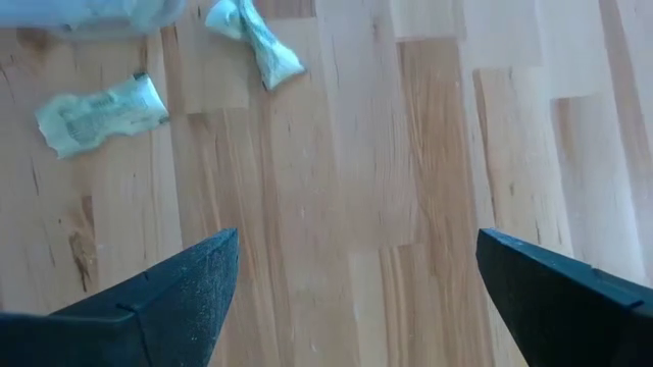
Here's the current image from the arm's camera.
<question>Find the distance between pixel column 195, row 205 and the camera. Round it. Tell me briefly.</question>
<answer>18 centimeters or so.</answer>
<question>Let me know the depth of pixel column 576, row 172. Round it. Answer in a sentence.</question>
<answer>Its depth is about 20 centimeters.</answer>
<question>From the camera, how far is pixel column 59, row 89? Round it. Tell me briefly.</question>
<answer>Around 18 centimeters.</answer>
